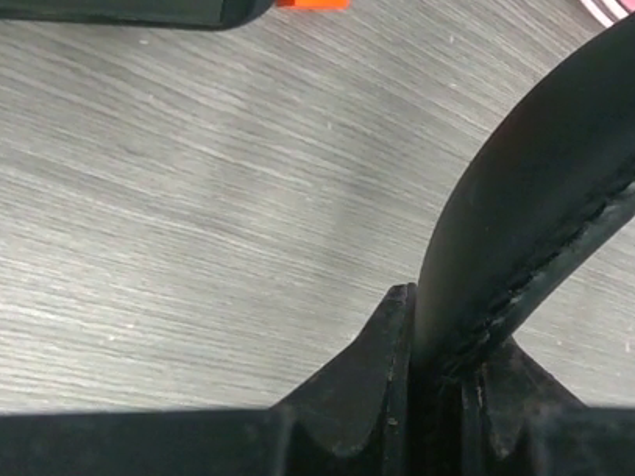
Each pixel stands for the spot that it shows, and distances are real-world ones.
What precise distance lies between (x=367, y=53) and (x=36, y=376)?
20.8cm

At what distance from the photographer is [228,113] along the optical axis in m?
0.317

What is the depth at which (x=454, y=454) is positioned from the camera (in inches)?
3.70

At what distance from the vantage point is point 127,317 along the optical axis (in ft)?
1.049

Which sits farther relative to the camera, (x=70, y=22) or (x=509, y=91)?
(x=509, y=91)

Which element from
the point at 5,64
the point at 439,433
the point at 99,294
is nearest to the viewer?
the point at 439,433

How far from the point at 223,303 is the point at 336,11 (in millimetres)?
150

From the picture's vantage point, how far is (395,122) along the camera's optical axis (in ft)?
1.162

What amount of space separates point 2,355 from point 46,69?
11.7cm

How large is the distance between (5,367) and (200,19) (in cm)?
16.3

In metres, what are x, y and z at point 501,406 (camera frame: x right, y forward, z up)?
(0.023, 0.082, -0.021)

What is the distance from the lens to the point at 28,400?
12.23 inches

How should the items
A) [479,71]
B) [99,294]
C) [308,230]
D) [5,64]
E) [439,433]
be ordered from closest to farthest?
[439,433] → [5,64] → [99,294] → [308,230] → [479,71]

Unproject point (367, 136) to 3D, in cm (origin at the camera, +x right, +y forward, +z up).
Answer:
(2.7, 35.0, 5.2)

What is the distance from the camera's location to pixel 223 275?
1.096ft

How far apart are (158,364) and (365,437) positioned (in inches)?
10.80

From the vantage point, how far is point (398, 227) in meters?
0.371

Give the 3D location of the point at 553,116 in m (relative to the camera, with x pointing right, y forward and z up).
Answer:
(0.031, 0.084, 0.016)

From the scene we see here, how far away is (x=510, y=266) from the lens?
0.262ft

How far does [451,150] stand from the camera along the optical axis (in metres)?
0.374

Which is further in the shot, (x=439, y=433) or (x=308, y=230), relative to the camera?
(x=308, y=230)

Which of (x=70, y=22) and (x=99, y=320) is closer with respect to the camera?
(x=70, y=22)

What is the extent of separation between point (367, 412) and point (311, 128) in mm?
264
